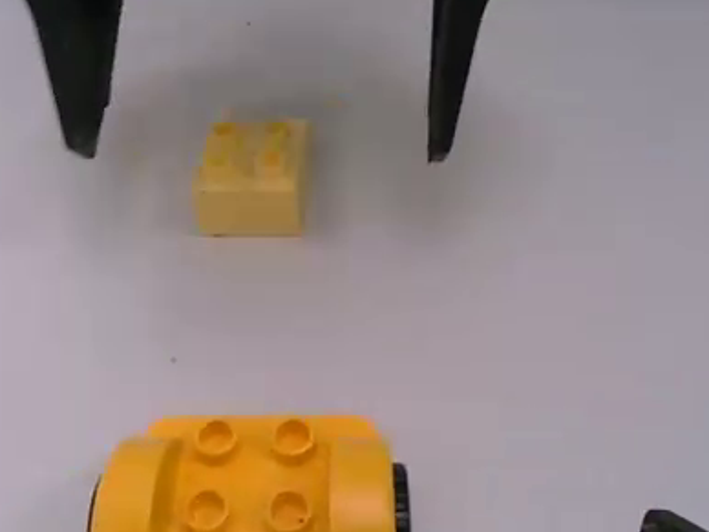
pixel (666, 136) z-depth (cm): 25.0
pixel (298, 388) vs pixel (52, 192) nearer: pixel (298, 388)
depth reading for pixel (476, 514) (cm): 15.8
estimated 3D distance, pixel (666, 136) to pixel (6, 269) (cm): 22.0
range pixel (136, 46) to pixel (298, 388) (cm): 19.8
